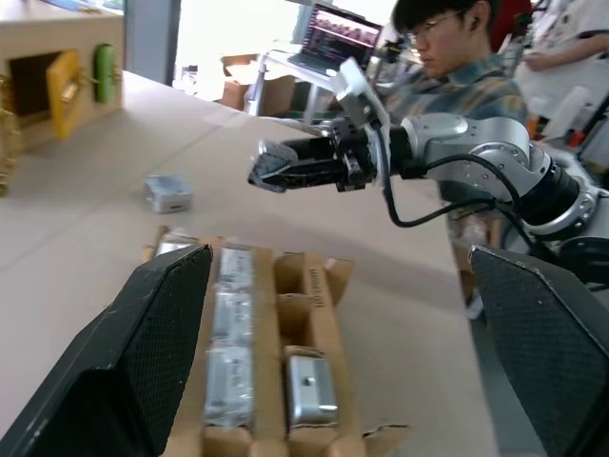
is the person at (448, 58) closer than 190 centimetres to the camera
yes

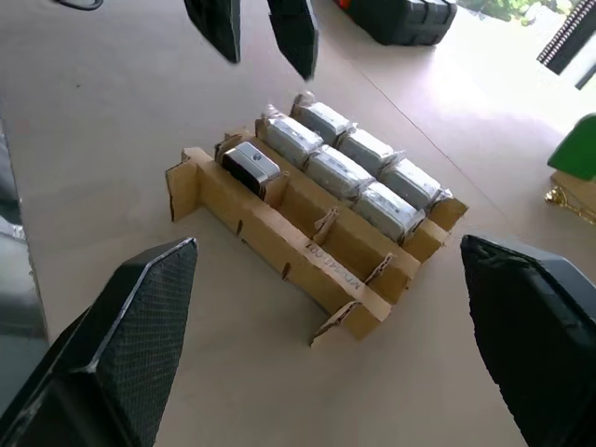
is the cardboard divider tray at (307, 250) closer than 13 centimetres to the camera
no

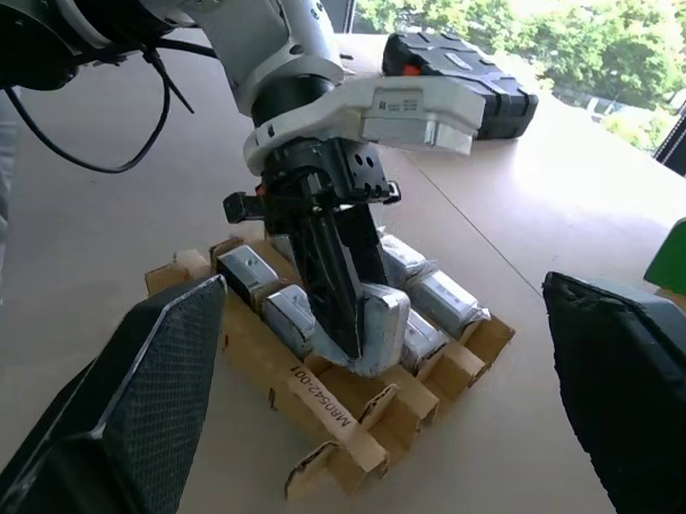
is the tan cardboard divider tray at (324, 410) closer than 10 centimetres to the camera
no

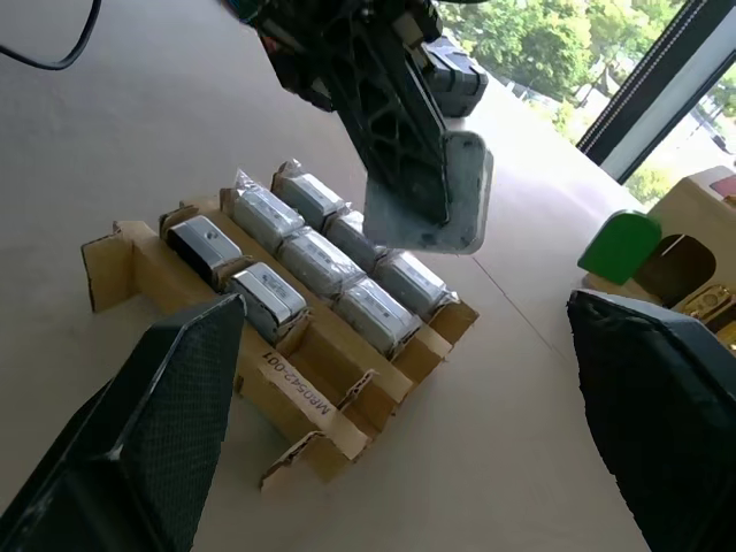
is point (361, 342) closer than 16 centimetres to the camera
no

